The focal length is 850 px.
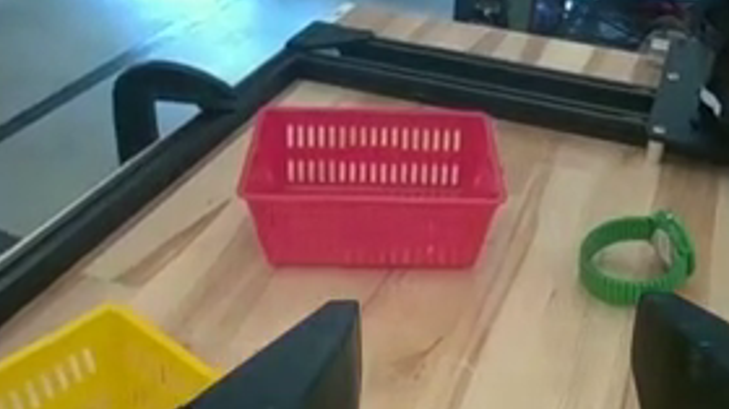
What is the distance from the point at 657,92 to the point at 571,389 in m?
0.327

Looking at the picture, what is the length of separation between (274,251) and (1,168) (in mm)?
1999

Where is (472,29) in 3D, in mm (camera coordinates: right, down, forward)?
(111, -178, 850)

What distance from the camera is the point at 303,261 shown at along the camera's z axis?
51.4 cm

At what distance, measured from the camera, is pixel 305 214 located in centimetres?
49.5

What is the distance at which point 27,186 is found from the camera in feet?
7.276

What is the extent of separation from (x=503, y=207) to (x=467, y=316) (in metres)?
0.119

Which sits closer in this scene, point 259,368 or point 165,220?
point 259,368

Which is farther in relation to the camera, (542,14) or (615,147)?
(542,14)

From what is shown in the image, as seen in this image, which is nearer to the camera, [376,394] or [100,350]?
[100,350]

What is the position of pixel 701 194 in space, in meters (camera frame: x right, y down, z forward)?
(0.243, -0.007, 0.590)

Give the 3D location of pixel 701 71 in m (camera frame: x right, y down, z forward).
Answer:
(0.287, -0.113, 0.693)

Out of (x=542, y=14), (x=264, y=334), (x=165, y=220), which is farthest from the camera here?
(x=542, y=14)

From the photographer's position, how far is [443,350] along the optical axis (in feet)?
1.495

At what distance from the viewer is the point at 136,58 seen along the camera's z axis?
113.22 inches

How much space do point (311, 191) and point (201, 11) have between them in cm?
283.5

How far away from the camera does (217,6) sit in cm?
331.0

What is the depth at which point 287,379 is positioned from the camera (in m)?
0.081

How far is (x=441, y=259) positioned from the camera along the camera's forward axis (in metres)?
0.509

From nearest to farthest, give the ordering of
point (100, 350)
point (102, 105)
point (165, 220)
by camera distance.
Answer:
point (100, 350), point (165, 220), point (102, 105)

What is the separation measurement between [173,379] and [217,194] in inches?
8.74

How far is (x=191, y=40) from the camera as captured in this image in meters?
3.014

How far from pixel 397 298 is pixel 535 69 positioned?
32.4 centimetres
